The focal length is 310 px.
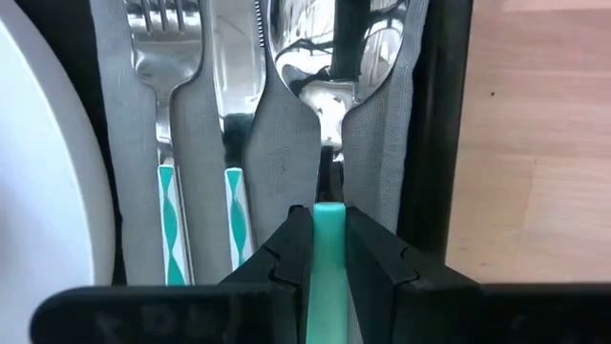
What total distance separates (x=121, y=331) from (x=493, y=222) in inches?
5.09

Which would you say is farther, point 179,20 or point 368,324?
point 179,20

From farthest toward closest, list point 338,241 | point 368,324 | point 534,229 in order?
1. point 534,229
2. point 338,241
3. point 368,324

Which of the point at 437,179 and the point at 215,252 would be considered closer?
the point at 437,179

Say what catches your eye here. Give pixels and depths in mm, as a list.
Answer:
- spoon (329, 57): 99 mm

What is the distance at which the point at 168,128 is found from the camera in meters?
0.116

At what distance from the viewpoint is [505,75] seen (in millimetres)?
107

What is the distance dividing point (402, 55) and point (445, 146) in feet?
0.107

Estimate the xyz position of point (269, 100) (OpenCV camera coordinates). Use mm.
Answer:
(-12, -25, 110)

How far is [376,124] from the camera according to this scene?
0.104m

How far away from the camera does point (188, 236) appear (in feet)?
0.420

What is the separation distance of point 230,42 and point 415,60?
62 mm

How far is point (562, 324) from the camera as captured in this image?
0.036m

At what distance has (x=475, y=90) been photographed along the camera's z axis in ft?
0.355

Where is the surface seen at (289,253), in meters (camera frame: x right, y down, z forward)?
(-0.003, 0.019, 0.072)

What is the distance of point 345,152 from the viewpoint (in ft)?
0.350

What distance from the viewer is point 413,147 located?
103 mm
